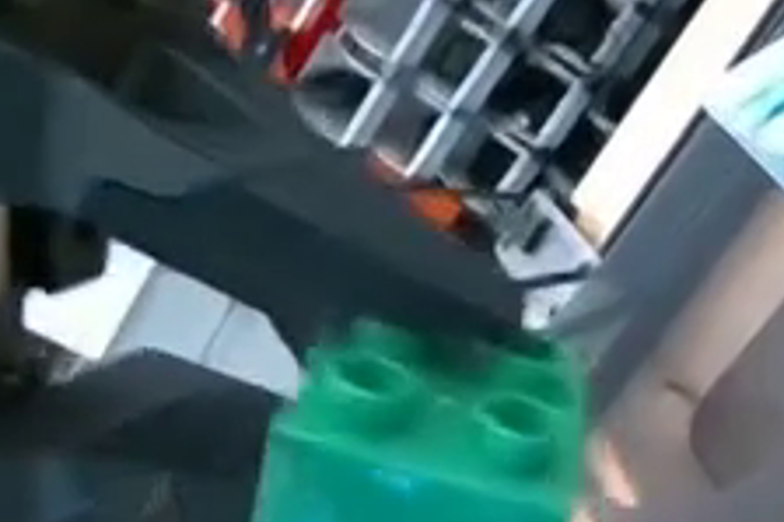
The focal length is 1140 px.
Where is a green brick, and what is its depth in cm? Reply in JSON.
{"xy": [425, 453], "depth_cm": 11.9}
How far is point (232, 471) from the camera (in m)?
0.15
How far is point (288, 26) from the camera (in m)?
2.16
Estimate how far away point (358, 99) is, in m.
2.21
